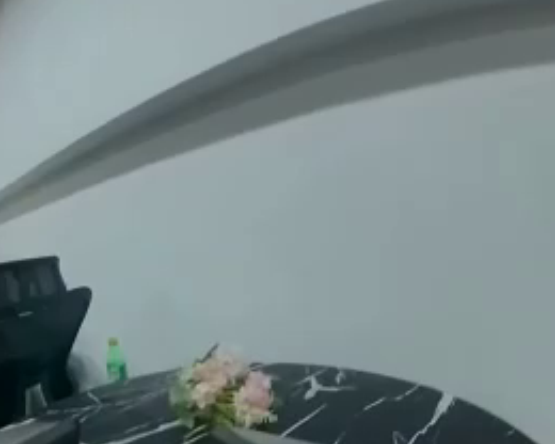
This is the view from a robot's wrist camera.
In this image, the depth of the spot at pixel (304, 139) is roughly 95.1 cm.
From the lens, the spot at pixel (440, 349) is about 81.5 cm away.
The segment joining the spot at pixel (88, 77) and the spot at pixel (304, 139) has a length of 87.6 cm.
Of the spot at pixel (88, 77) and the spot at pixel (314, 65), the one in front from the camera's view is the spot at pixel (314, 65).
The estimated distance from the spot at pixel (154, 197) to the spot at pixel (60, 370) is 79.8 cm.
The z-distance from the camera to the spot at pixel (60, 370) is 96.7 cm.
